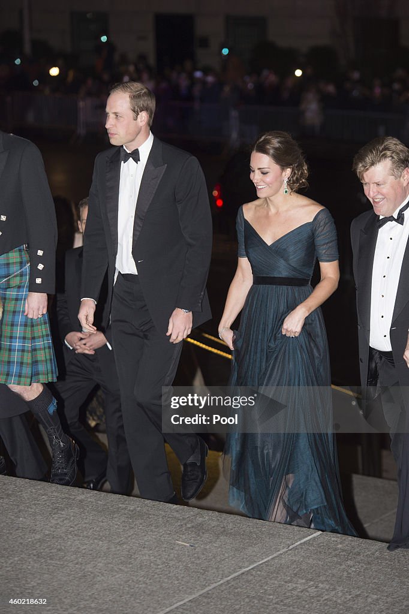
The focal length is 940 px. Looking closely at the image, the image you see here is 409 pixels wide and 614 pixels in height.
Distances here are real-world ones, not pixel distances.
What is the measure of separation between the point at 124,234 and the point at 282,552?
1.81 m

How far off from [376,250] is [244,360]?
0.97 metres

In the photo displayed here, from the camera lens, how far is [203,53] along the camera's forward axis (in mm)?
39406

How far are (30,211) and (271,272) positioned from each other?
4.14 ft

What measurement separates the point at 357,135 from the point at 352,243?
18.3 metres

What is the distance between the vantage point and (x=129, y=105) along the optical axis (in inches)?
183

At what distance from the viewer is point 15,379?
485cm

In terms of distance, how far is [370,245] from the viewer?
443 cm

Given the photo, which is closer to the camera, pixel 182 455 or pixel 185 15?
pixel 182 455

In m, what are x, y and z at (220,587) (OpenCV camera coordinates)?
(0.07, 1.15, 3.83)

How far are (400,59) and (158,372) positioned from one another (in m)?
30.6

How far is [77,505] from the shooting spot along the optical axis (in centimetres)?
461

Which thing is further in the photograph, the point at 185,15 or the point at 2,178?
the point at 185,15

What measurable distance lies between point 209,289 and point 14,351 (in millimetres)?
3935

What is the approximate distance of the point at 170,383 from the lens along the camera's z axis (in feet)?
16.3

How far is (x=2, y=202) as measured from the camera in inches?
188

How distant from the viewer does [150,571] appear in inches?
157

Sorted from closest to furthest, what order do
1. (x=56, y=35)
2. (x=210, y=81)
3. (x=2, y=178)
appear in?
(x=2, y=178) → (x=210, y=81) → (x=56, y=35)

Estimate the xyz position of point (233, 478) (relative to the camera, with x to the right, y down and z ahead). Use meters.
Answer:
(0.16, 0.92, 5.02)

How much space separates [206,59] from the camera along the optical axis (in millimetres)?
39656

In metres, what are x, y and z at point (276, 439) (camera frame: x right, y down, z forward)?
(0.37, 0.69, 4.86)

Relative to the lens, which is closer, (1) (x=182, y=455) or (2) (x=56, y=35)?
(1) (x=182, y=455)

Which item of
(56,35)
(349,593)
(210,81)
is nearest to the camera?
(349,593)
